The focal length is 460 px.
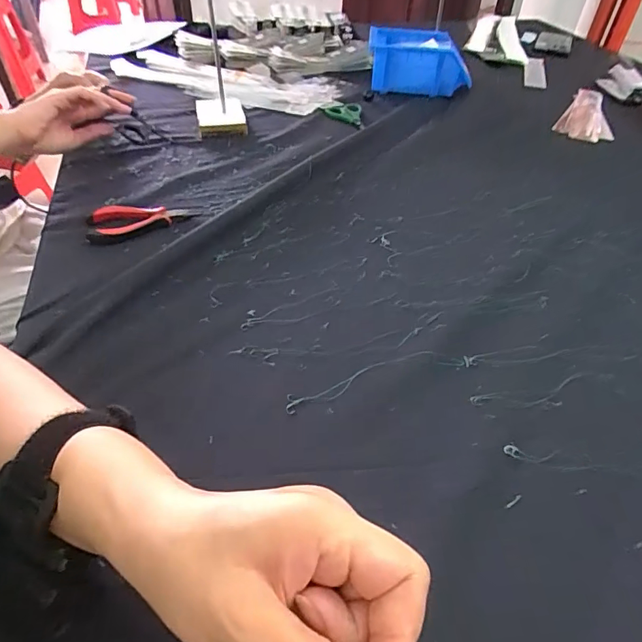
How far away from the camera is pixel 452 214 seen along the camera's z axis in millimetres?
562

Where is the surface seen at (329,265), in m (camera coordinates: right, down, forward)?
(0.009, -0.058, 0.478)

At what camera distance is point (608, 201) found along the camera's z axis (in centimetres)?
60.5

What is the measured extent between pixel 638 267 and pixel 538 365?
0.219 metres

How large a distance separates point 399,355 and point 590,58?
3.049 ft

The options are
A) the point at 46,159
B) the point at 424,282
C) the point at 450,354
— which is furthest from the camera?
the point at 46,159

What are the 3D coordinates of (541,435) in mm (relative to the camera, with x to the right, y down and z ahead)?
(164, 85, 342)

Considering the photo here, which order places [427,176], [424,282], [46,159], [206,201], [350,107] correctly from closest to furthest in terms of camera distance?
[424,282] → [206,201] → [427,176] → [350,107] → [46,159]

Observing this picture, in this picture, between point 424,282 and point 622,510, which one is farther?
point 424,282

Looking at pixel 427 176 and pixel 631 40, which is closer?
pixel 427 176

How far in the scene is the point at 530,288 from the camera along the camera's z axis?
0.461 meters

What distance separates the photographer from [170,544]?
17.4cm

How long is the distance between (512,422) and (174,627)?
269 millimetres

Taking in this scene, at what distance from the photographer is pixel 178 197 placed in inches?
22.00

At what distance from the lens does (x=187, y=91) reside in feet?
2.545

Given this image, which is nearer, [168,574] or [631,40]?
[168,574]

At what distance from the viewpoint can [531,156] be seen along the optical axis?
0.668 metres

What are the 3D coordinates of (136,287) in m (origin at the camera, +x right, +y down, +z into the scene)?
(-0.169, -0.030, 0.420)

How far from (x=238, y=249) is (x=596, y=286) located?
14.84 inches

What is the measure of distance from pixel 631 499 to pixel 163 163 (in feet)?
2.008

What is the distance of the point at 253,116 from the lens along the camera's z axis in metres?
0.731

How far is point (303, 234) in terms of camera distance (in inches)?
20.32

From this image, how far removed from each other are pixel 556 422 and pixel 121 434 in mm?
306
